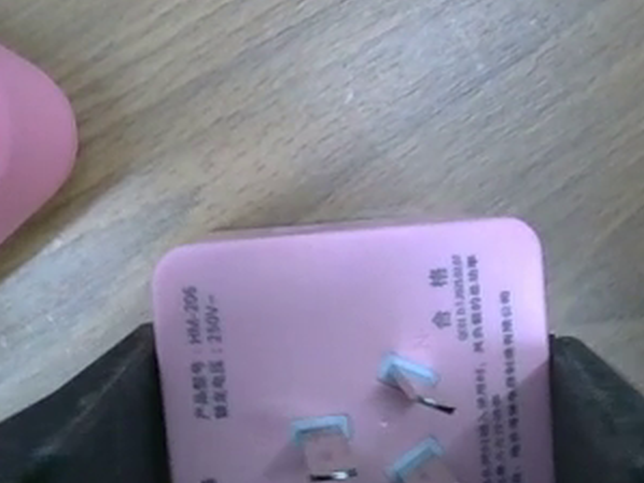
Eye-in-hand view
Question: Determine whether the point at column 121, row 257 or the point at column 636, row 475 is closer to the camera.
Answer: point at column 636, row 475

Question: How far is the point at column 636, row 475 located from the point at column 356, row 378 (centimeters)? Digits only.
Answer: 5.0

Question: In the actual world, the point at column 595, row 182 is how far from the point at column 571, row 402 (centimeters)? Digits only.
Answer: 8.3

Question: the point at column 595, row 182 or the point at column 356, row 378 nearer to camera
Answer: point at column 356, row 378

